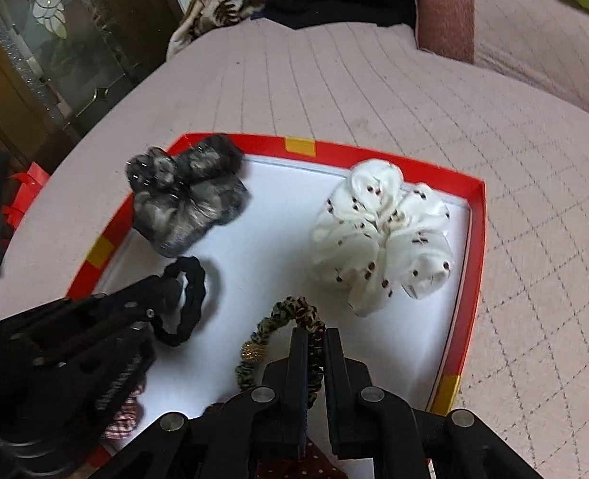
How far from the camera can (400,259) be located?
0.12 meters

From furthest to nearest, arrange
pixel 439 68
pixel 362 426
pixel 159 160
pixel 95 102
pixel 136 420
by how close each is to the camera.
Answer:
pixel 95 102
pixel 439 68
pixel 159 160
pixel 136 420
pixel 362 426

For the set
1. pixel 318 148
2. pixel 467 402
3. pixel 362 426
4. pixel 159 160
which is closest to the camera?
pixel 362 426

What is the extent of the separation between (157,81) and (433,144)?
1.749 ft

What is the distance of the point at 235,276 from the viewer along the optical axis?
0.18 meters

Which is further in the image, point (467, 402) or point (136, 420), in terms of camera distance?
point (136, 420)

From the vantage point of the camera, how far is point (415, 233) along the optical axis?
13.4cm

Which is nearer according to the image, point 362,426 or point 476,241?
point 362,426

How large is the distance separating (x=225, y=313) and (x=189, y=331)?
0.100 ft

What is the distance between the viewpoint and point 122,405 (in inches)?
3.16

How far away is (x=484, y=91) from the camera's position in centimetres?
25.8

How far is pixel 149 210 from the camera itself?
0.19 m

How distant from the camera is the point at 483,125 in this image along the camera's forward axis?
0.738 feet

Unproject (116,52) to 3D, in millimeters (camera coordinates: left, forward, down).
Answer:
(595, 692, -627)

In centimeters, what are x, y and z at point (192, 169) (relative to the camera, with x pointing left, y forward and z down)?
(7.0, 18.9, -4.8)

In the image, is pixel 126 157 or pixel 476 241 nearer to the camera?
pixel 476 241

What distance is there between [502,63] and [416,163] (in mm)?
326

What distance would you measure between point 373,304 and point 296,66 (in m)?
0.35

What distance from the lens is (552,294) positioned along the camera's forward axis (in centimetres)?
13.2

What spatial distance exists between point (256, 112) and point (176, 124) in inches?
4.61

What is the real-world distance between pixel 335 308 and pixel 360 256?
0.04 meters

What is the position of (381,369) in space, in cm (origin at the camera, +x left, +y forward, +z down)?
(-4.4, 13.5, 6.6)

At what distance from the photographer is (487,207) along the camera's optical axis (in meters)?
0.18
